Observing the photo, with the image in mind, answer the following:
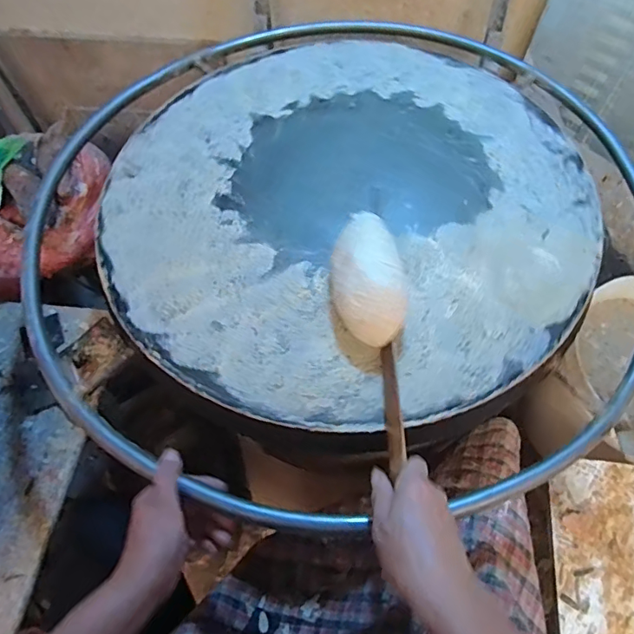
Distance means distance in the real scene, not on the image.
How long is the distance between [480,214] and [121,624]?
21.81 inches

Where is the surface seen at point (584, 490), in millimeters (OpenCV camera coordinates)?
(346, 222, 609)

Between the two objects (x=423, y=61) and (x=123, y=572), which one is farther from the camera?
(x=423, y=61)

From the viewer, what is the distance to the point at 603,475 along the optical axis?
61.7 cm

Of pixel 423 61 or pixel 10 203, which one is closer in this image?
pixel 423 61

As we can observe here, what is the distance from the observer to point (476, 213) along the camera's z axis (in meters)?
0.600

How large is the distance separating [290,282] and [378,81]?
0.383 m

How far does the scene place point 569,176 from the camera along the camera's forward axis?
2.039ft

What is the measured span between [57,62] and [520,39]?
994mm

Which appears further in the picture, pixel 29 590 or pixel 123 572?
pixel 29 590

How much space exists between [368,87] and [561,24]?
0.427 metres

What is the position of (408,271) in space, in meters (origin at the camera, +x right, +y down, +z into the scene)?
(0.110, -0.056, 0.563)

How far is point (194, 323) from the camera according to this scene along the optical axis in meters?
0.556

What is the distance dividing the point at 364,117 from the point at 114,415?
105.3 centimetres

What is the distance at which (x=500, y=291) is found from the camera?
542 mm

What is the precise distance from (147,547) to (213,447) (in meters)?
0.716

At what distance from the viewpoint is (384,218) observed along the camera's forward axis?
0.603m

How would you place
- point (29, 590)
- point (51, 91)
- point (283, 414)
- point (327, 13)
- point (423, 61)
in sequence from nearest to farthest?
1. point (283, 414)
2. point (29, 590)
3. point (423, 61)
4. point (327, 13)
5. point (51, 91)

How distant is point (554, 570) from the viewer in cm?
57.5

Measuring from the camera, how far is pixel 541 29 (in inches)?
34.20

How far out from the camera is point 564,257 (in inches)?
22.14

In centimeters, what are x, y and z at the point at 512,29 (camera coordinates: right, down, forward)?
(38.3, -56.3, 89.4)

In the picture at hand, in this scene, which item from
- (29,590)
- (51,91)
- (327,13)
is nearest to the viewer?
(29,590)
